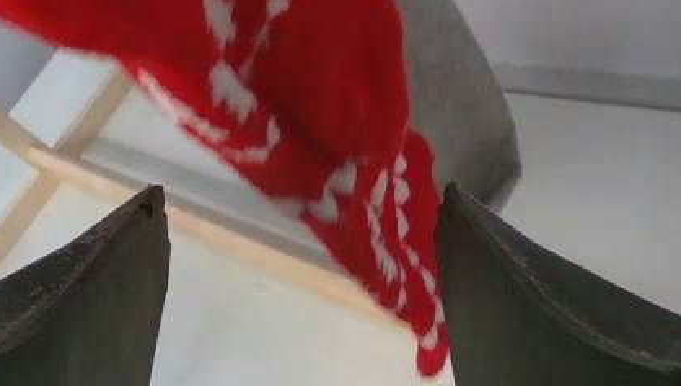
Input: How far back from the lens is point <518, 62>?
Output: About 48.1 cm
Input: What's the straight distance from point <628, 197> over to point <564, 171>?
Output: About 3.9 cm
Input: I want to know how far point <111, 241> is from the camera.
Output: About 10.8 cm
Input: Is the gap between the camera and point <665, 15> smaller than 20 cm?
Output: No
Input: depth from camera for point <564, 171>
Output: About 41.9 cm
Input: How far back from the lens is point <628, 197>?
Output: About 39.4 cm
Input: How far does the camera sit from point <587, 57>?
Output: About 44.6 cm
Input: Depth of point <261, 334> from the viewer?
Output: About 45.3 cm
